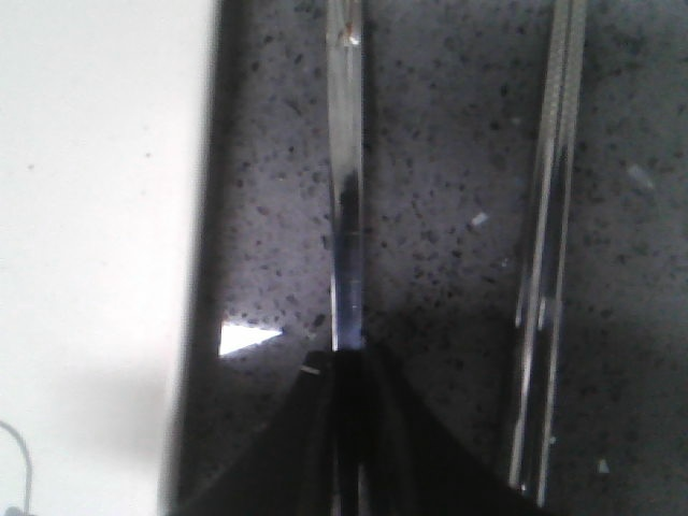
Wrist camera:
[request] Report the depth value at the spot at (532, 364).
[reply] 4.9 in
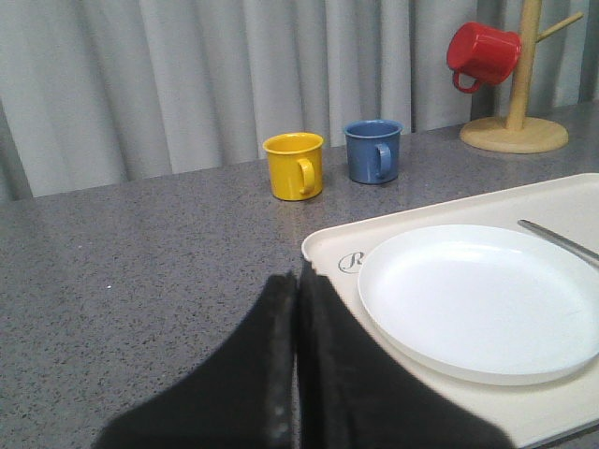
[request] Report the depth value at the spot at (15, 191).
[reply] 26.6 in
